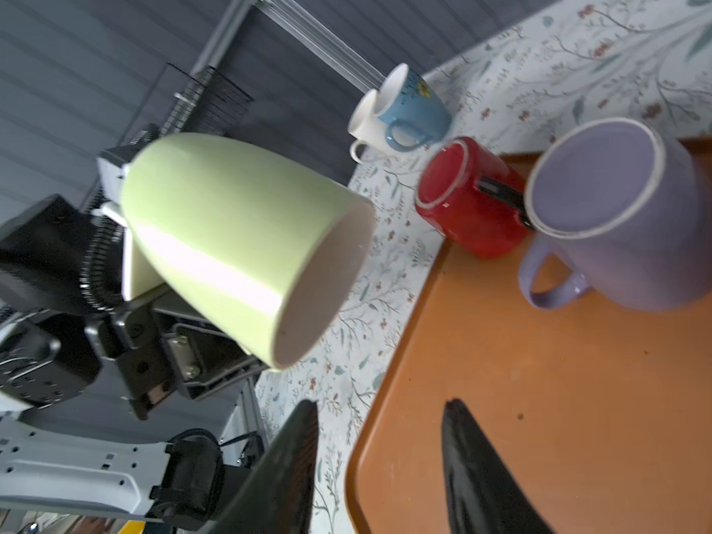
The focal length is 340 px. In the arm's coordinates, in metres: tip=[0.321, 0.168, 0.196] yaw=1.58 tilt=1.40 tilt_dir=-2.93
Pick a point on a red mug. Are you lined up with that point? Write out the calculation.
Red mug: pixel (469, 200)
Spot straight below the gripper: (654, 509)
Offset right in the picture ≈ -0.010 m
Offset up in the picture ≈ 0.191 m
Picture right, in the arm's axes = (cos(yaw), sin(yaw)) = (cos(1.58), sin(1.58)) = (-0.009, 1.000)
Picture up, in the arm's axes = (-sin(yaw), cos(yaw)) = (-1.000, -0.009)
Move = offset right · picture right + offset up · picture up = -0.010 · (-0.009, 1.000) + 0.191 · (-1.000, -0.009) = (-0.191, -0.012) m
New position = tip + move = (0.321, 0.168) + (-0.191, -0.012) = (0.130, 0.156) m
Length of the move = √((-0.191)² + (-0.012)²) = 0.191 m
Lined up (within 0.02 m)? 0.191 ≥ 0.02, so no
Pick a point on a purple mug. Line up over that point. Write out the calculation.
Purple mug: pixel (638, 220)
Spot straight below the gripper: (654, 509)
Offset right in the picture ≈ 0.075 m, after correcting for the viewing angle (in raw pixels, the point is left of the landing spot)
Offset up in the picture ≈ 0.083 m
Picture right, in the arm's axes = (cos(yaw), sin(yaw)) = (cos(1.58), sin(1.58)) = (-0.009, 1.000)
Picture up, in the arm's axes = (-sin(yaw), cos(yaw)) = (-1.000, -0.009)
Move = offset right · picture right + offset up · picture up = 0.075 · (-0.009, 1.000) + 0.083 · (-1.000, -0.009) = (-0.084, 0.074) m
New position = tip + move = (0.321, 0.168) + (-0.084, 0.074) = (0.237, 0.242) m
Length of the move = √((-0.084)² + 0.074²) = 0.112 m
Already lined up (within 0.02 m)? 0.112 ≥ 0.02, so no
